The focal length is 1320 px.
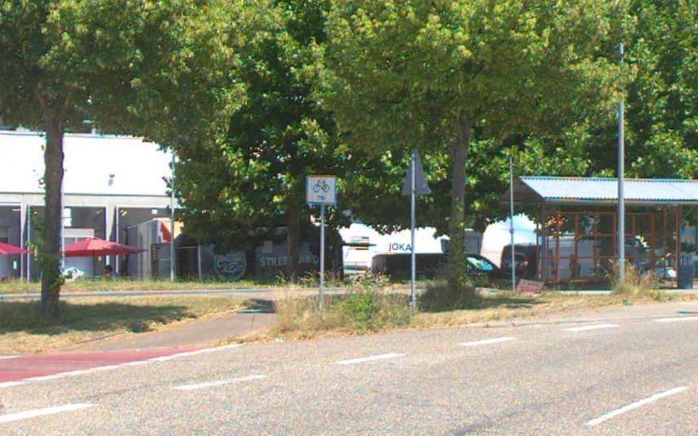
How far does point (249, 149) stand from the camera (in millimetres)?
34269

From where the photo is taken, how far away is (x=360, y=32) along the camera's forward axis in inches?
945

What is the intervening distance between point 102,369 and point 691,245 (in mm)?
28735

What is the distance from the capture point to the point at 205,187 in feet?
112

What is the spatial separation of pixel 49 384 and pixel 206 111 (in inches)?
387

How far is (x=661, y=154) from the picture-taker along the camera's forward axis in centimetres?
3599

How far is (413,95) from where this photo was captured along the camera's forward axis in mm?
24675

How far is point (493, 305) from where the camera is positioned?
2640 centimetres

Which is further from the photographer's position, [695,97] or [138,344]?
[695,97]

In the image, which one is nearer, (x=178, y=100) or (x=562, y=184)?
(x=178, y=100)

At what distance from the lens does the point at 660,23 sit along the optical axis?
37647 mm

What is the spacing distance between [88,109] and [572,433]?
42.3 ft

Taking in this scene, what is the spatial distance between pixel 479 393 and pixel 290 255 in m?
23.4

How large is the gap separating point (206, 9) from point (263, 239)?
15.3 metres

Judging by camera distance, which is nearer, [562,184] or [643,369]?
[643,369]

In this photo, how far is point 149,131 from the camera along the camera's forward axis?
22.1 m

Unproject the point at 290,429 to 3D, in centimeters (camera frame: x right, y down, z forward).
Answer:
(-49, 169, 1101)

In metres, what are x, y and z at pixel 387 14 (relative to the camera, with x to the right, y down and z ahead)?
(0.68, -3.45, 23.52)

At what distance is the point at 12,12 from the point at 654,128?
2075cm

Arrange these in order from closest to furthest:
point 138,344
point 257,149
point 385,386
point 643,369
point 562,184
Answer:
point 385,386, point 643,369, point 138,344, point 562,184, point 257,149

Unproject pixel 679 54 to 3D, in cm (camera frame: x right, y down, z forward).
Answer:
(926, -438, 3662)

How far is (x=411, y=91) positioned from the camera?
24599 mm

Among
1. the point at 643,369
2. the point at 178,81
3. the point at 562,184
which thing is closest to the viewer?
the point at 643,369
